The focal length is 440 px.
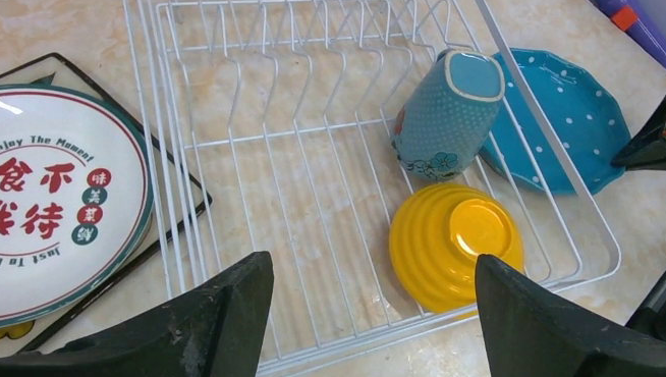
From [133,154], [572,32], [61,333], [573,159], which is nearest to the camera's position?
[61,333]

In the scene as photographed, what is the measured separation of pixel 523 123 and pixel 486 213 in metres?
0.182

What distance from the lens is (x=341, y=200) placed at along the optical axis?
1.375 feet

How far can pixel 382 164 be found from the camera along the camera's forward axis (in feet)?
1.455

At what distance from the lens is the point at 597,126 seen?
48.5cm

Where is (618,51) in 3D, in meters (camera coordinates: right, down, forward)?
(0.396, -0.190, 0.582)

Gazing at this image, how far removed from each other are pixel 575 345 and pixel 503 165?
39.7cm

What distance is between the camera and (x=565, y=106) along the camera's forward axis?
498 mm

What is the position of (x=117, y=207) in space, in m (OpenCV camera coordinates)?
(-0.172, 0.016, 0.367)

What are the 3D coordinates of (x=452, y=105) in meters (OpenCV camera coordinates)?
(0.092, -0.064, 0.335)

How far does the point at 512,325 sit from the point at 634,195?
0.478 meters

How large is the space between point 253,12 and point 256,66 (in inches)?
3.05

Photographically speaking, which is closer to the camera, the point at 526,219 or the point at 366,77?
the point at 526,219

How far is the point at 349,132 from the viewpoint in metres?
0.455

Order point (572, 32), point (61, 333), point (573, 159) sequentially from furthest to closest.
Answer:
point (572, 32) > point (573, 159) > point (61, 333)

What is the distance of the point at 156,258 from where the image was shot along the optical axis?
1.218 feet

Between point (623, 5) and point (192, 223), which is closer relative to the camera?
point (192, 223)

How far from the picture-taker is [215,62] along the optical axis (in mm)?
470

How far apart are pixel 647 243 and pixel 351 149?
1.108 ft

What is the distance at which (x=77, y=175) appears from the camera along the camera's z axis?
1.240ft

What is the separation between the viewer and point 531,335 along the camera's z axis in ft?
0.299

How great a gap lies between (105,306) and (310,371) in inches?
6.54

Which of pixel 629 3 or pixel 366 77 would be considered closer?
pixel 366 77
